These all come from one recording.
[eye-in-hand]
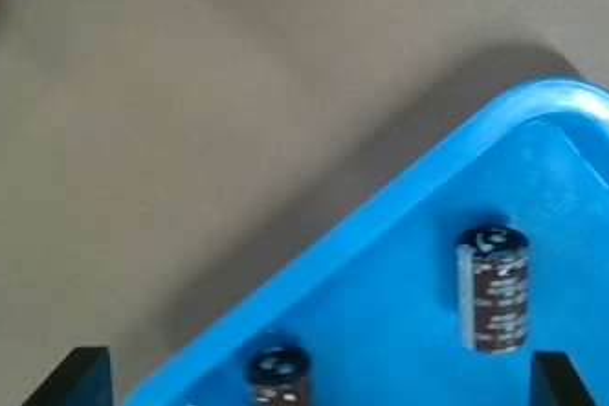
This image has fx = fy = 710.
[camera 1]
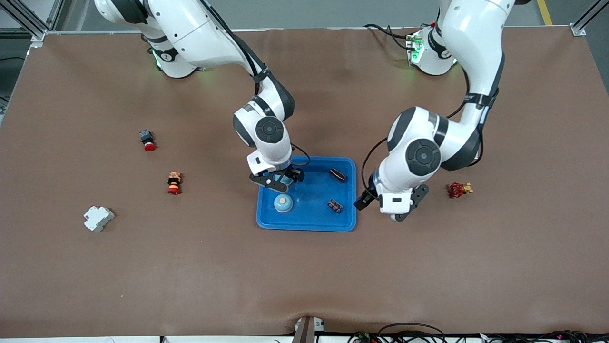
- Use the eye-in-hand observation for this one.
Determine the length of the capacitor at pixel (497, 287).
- About 2.0 inches.
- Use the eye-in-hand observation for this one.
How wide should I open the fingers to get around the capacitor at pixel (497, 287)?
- About 1.1 inches.
